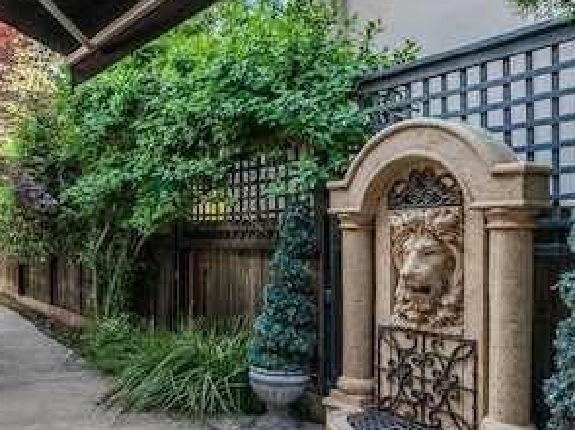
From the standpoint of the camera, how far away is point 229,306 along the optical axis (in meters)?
5.83

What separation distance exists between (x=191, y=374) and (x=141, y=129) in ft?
8.40

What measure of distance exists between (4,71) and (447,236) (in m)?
6.05

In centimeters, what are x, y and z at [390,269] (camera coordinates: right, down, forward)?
(69, 38, 389)

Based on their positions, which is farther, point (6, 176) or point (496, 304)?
point (6, 176)

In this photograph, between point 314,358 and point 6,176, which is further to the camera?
point 6,176

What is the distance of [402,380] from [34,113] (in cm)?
674

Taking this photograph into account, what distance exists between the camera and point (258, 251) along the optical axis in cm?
550

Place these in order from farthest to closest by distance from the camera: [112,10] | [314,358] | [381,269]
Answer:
[314,358]
[381,269]
[112,10]

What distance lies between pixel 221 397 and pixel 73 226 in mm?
4535

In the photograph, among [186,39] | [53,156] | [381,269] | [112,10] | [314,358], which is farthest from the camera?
[53,156]

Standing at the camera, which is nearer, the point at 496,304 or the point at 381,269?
the point at 496,304

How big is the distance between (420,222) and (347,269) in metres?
0.68

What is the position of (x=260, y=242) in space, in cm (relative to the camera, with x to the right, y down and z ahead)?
(-29, 28, 544)

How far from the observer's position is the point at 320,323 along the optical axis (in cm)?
473

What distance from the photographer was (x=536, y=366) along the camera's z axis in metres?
3.43

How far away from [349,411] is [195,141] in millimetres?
2768

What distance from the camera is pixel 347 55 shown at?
491 cm

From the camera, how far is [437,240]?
356 centimetres

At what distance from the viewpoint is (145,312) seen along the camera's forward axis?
23.7 ft

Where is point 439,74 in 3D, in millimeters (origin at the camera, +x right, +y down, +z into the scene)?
(1025, -953, 4043)

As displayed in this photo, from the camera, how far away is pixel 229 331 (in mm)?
5765

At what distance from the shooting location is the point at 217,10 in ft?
21.7
